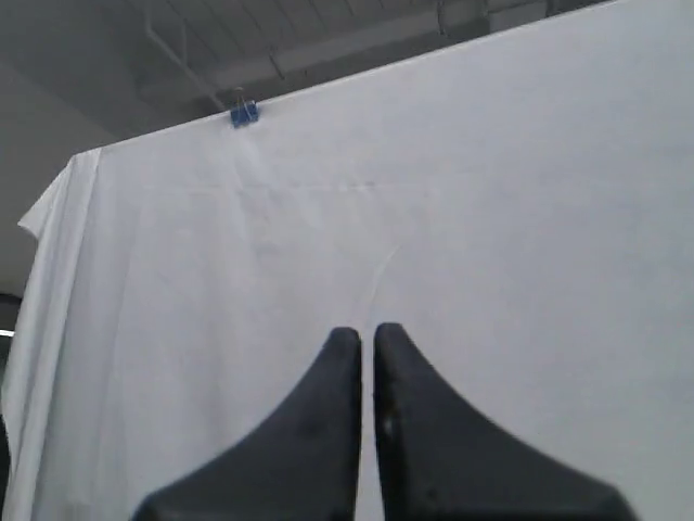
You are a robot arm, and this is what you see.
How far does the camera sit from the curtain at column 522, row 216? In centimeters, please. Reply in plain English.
The depth of the curtain at column 522, row 216 is 42.0 centimetres.
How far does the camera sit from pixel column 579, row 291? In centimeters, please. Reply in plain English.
The depth of pixel column 579, row 291 is 38.2 centimetres.
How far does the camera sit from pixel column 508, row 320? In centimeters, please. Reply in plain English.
The depth of pixel column 508, row 320 is 39.7 centimetres.
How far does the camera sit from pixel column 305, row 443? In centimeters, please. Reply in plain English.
The depth of pixel column 305, row 443 is 7.0 centimetres.
